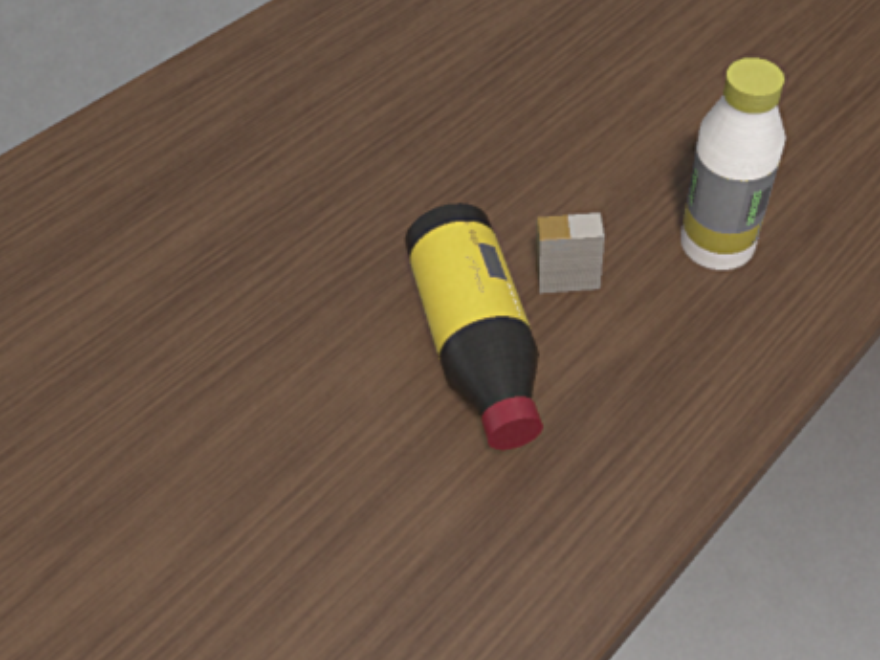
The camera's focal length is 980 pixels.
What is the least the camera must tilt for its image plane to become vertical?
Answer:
55°
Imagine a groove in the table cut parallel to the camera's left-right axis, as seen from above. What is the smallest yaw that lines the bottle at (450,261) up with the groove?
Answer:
76°
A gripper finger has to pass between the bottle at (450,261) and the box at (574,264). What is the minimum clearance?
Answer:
1.9 cm
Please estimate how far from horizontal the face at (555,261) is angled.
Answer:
90°
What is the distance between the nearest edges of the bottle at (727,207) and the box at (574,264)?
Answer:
5.8 cm
